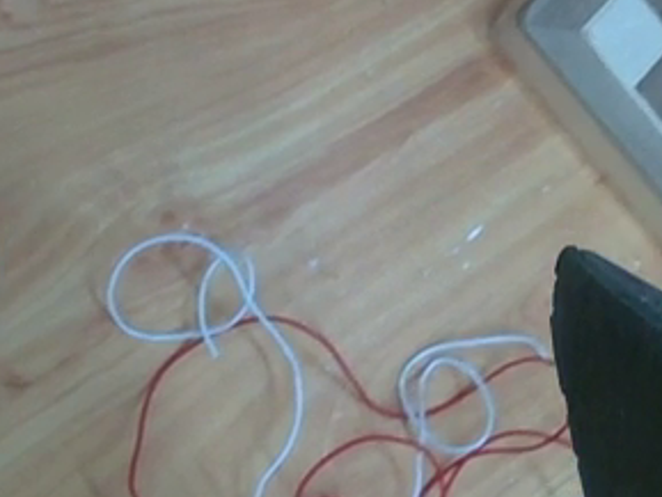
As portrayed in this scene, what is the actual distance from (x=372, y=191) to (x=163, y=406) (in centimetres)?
11.4

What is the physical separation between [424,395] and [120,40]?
0.592 feet

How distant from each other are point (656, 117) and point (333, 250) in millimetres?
144

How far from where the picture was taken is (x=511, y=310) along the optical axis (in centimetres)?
41.2

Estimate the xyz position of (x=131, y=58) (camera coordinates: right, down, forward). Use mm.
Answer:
(-74, -70, 356)

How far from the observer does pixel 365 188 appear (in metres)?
0.39

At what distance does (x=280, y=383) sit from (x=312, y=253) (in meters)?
0.05

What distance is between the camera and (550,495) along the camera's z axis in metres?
0.42

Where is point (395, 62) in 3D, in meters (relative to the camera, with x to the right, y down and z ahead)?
(0.025, -0.074, 0.393)

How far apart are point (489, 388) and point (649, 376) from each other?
0.30 m

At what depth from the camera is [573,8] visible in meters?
0.39

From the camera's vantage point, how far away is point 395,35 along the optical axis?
1.290 feet

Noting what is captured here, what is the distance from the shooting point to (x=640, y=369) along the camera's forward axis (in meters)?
0.12

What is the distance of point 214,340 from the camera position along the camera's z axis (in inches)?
14.48

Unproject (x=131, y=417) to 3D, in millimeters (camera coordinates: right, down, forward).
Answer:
(-72, 60, 357)

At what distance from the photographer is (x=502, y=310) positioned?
0.41m

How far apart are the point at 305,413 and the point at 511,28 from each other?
6.71 inches

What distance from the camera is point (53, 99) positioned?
1.134 feet
